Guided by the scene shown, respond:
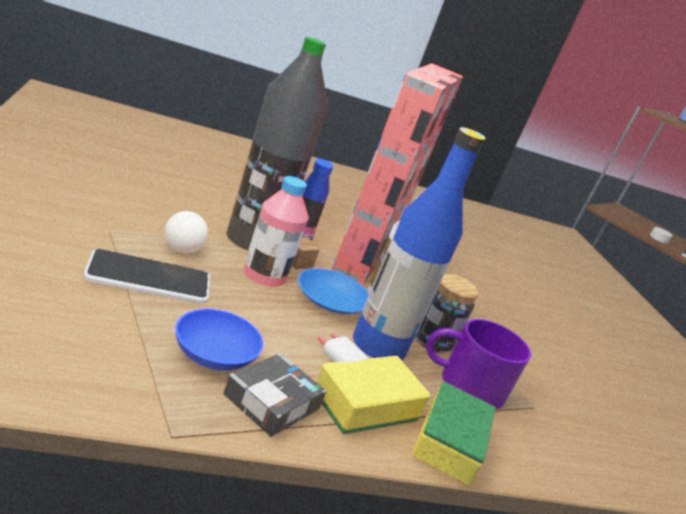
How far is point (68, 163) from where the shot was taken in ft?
3.36

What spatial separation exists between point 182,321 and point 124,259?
154 millimetres

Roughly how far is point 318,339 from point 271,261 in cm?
13.8

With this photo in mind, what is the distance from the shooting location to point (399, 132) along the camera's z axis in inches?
35.08

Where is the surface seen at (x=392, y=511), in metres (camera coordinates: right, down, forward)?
(0.116, 0.595, 1.519)

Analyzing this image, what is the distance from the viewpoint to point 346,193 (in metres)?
1.33

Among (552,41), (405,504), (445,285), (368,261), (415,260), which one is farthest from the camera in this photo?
(552,41)

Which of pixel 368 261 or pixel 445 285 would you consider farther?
pixel 368 261

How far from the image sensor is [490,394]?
2.615 ft

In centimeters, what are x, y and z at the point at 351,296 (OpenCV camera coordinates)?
(1.2, 5.6, 93.6)

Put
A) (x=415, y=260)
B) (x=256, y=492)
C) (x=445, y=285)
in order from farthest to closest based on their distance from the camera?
(x=256, y=492)
(x=445, y=285)
(x=415, y=260)

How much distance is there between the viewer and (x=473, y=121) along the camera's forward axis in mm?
2551

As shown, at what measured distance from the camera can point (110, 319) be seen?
0.72m

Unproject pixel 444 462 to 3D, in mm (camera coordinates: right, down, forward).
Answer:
(105, 213, 675)

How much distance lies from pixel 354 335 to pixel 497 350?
0.19 meters

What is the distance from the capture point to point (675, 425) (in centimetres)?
94.0

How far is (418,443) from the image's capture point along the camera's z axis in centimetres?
67.9

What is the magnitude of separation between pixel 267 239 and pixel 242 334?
0.525 feet

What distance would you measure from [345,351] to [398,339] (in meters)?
0.07

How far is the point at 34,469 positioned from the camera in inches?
51.15

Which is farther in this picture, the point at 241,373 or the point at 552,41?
the point at 552,41

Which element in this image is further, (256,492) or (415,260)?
(256,492)

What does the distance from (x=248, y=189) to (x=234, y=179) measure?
272mm
